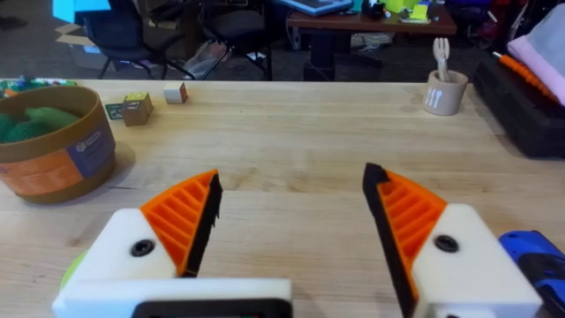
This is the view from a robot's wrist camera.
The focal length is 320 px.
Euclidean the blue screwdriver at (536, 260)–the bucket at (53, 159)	20 inches.
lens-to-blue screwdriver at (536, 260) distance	11 inches.
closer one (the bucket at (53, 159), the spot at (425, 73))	The bucket at (53, 159).
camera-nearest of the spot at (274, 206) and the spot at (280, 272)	The spot at (280, 272).
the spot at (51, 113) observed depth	16 inches.
